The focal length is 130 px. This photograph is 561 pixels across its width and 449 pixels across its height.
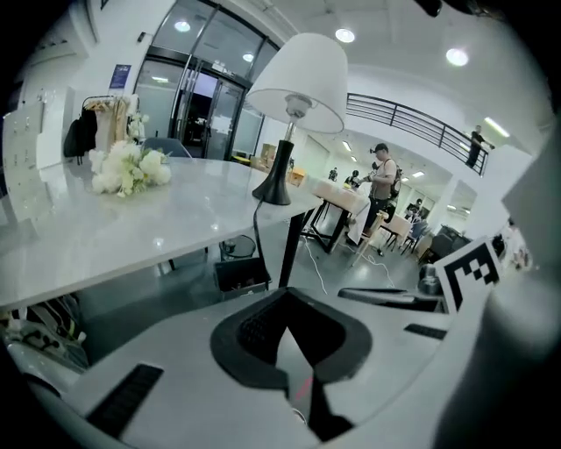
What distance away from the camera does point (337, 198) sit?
118.0 centimetres

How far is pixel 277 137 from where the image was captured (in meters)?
3.78

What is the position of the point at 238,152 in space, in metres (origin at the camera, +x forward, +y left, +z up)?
(3.611, 1.303, 2.162)

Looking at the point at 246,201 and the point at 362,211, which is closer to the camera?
the point at 246,201

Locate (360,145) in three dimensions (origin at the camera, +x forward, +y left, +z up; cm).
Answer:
(379.7, -271.8, 272.3)

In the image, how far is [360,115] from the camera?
2.88 m

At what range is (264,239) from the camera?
4.567 ft

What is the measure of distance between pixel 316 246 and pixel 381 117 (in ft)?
13.66

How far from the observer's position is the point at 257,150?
3.87 metres

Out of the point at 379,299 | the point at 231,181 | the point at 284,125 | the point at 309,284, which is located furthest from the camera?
the point at 284,125

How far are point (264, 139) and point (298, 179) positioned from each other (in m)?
2.12

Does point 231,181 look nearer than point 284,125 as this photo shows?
Yes

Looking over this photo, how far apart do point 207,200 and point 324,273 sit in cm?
123.2

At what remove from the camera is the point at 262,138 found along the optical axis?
3645 millimetres

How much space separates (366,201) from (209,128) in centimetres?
370.5

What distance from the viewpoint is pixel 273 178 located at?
282 millimetres

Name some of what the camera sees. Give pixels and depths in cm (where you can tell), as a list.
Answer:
- person (381, 180): 138.5 cm
- lamp (294, 89)

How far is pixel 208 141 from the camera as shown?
9.171 feet
